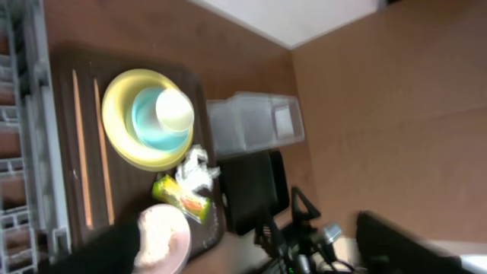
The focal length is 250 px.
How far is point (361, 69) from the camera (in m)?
0.911
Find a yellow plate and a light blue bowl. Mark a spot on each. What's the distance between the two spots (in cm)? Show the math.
Yellow plate: at (153, 160), depth ~ 46.7 cm
Light blue bowl: at (156, 138), depth ~ 44.1 cm
Offset in the image plane ~ 4.4 cm
Depth offset = 46.7 - 44.1 = 2.6 cm
Straight-line distance = sqrt(offset in the image plane**2 + depth offset**2) = sqrt(4.4**2 + 2.6**2) = 5.1 cm
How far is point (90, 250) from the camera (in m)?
0.064
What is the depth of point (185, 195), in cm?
50.3
